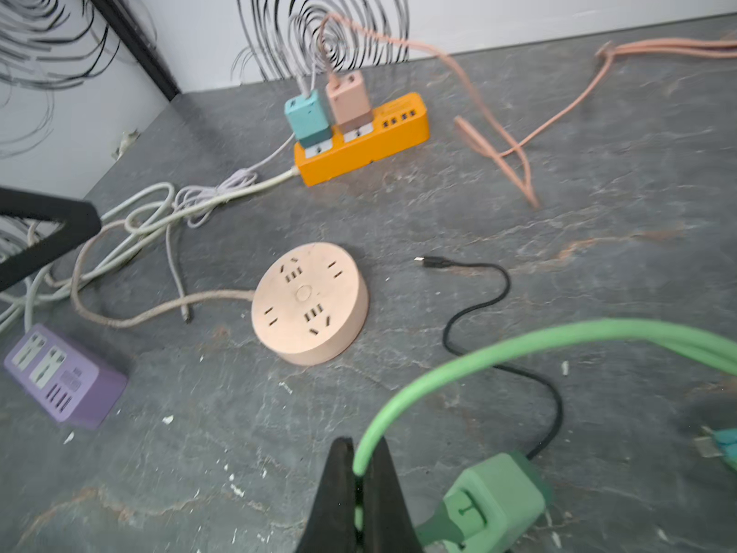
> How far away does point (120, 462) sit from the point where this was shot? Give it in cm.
26.2 cm
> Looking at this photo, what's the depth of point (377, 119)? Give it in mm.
356 mm
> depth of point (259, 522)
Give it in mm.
211 mm
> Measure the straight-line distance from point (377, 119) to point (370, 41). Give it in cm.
24.2 cm
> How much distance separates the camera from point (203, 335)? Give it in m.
0.306 m
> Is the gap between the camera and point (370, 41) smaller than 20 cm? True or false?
false
